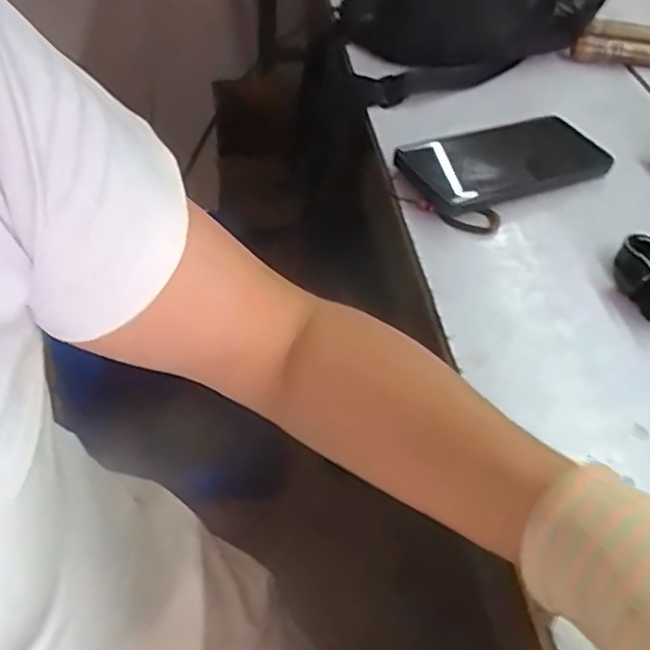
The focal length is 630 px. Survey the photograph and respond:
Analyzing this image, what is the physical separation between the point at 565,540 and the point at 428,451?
0.239 ft

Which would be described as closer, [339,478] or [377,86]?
[377,86]

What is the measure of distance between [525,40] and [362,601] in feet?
2.75

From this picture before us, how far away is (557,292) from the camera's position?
16.61 inches

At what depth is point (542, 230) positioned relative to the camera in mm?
452

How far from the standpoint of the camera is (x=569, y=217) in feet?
1.53

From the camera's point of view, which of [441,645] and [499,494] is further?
[441,645]

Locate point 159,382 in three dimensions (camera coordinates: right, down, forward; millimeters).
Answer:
(-238, 83, 909)

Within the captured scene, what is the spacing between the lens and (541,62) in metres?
0.61

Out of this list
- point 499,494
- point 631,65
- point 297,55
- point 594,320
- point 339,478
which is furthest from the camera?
point 297,55

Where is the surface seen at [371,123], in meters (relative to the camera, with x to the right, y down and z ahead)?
(0.040, -0.170, 0.535)

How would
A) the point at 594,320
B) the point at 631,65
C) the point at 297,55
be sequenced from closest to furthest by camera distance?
the point at 594,320, the point at 631,65, the point at 297,55

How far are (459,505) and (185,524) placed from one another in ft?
0.97

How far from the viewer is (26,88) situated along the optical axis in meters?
0.20

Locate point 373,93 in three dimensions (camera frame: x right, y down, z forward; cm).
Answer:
(4.3, -20.7, 56.5)

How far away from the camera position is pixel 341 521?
3.441 feet

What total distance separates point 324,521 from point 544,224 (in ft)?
2.43

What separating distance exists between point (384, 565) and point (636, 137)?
739 millimetres

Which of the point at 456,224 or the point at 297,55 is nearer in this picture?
the point at 456,224

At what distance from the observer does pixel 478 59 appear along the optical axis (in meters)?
0.60

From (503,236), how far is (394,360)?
19.3 cm

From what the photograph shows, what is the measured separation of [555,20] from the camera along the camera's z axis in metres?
0.64

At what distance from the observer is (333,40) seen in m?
0.67
